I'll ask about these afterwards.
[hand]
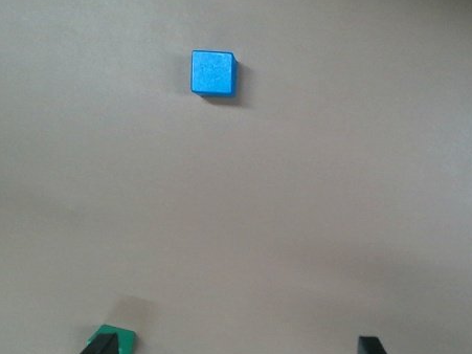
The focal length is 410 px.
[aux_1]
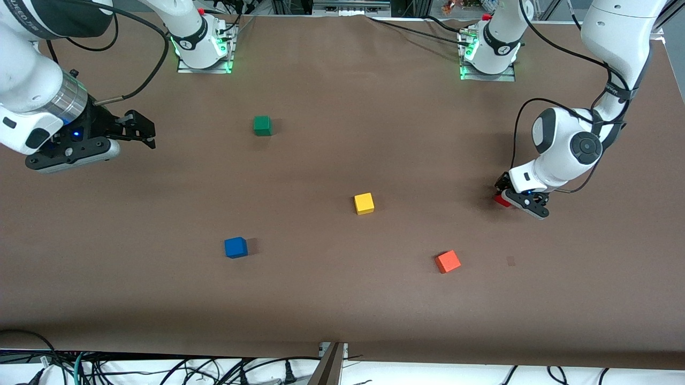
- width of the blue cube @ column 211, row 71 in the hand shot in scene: 5.5 cm
